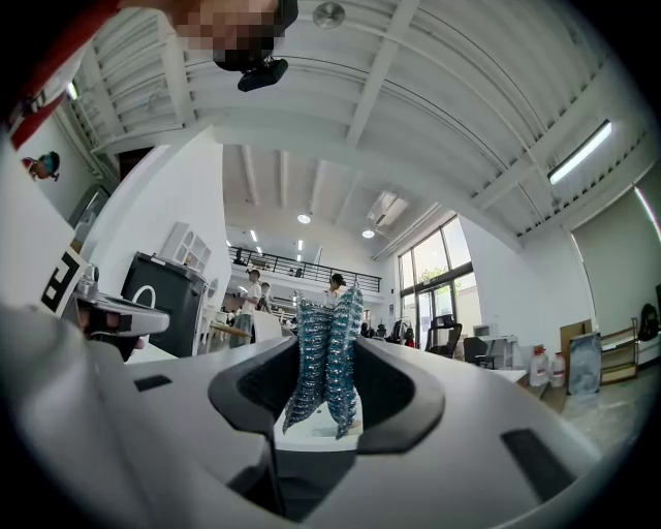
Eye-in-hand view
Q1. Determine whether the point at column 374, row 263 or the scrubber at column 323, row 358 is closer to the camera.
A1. scrubber at column 323, row 358

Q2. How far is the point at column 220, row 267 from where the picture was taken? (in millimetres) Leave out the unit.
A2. 3390

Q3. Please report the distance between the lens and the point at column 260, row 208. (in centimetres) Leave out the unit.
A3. 660.0

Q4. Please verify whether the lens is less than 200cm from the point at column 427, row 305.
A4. No

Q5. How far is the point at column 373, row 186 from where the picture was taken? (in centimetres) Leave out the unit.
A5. 503.9

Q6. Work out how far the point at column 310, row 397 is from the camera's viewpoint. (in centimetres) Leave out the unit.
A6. 7.8

